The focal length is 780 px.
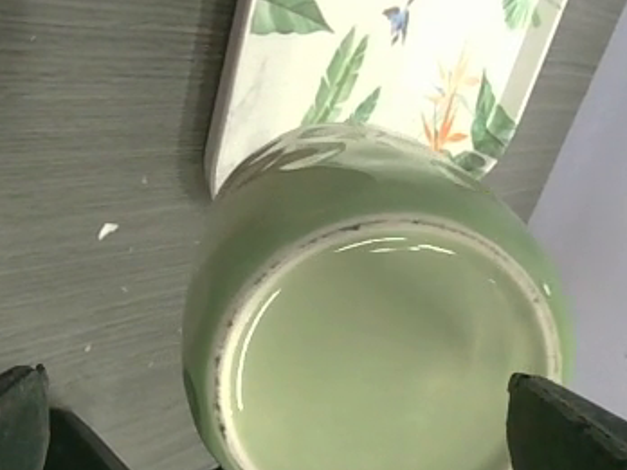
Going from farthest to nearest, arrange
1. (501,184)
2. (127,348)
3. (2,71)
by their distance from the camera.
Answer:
(501,184), (127,348), (2,71)

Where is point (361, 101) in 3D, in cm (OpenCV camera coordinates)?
(2.6, -7.4, 44.1)

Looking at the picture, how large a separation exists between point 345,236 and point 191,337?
3.8 cm

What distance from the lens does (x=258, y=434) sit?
0.516 ft

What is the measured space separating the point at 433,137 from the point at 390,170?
38.1cm

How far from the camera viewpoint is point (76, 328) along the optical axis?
0.356 metres

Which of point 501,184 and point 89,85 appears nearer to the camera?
point 89,85

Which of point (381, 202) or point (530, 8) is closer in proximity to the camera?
point (381, 202)

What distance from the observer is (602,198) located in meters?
0.741

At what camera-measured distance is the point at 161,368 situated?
419 millimetres

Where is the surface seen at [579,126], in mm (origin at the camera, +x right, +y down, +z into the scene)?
(248, -100, 744)

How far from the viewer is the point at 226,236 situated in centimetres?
16.1

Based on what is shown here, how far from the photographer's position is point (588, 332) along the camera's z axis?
765mm

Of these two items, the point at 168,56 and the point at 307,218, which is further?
the point at 168,56

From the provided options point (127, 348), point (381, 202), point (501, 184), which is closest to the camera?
point (381, 202)

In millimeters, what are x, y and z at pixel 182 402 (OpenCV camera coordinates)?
(-77, 99, 451)

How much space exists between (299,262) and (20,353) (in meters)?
0.233

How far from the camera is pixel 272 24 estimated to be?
359 mm

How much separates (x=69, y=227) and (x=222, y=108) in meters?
0.088

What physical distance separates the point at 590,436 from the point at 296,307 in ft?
0.208

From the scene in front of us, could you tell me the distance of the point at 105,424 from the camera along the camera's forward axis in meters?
0.403

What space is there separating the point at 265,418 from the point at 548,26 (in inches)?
18.39

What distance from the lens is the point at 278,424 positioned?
159 millimetres
